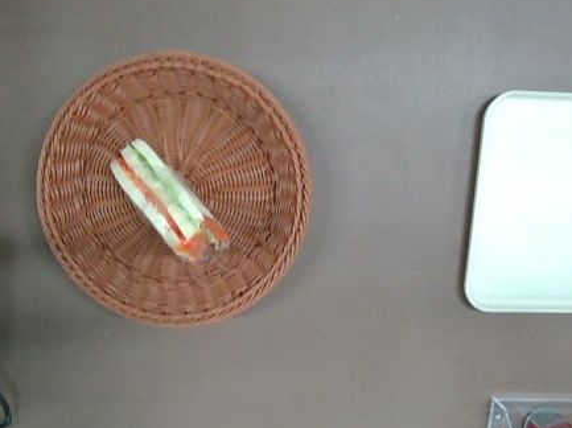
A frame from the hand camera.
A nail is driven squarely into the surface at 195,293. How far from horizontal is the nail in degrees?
48°

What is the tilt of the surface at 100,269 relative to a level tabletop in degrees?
52°

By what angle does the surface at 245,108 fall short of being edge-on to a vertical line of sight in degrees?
36°

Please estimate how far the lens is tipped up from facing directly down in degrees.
10°

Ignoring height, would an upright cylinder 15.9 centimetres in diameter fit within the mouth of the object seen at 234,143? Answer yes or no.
Yes

